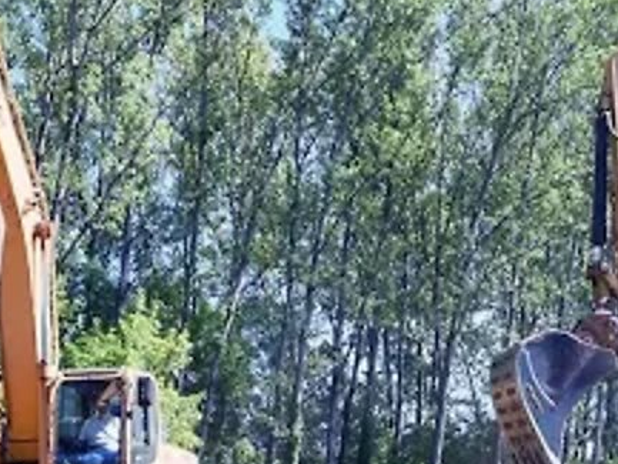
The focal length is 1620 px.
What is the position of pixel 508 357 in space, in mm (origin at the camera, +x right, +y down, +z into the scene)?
(1397, 878, 11233)

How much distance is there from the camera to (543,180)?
36.1 metres

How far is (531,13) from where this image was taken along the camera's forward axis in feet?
110

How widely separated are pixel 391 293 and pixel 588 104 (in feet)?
20.6

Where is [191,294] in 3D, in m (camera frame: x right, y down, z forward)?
(-2.70, 1.48, 38.19)

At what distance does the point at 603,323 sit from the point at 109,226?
71.2 feet

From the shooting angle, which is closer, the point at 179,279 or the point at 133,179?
the point at 133,179

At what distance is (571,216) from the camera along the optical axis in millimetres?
36928

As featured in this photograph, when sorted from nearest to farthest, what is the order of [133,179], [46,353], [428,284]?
[46,353] < [133,179] < [428,284]

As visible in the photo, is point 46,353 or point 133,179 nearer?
point 46,353

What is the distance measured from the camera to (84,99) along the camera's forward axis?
95.2 feet

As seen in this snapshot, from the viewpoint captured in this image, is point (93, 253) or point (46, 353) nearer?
point (46, 353)

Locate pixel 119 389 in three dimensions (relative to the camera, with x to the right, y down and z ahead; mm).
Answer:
(-1545, 1291, 13441)

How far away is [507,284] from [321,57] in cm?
851

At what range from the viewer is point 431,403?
42896mm

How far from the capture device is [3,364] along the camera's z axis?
13.0 meters

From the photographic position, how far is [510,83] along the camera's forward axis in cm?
3431

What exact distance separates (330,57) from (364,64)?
784 mm

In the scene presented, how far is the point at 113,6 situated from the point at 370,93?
830 centimetres

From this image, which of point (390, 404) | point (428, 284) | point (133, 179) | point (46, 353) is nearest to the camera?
point (46, 353)

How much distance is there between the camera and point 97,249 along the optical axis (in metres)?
39.3

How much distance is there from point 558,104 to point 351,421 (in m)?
12.2

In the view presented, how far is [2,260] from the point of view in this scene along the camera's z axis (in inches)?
499
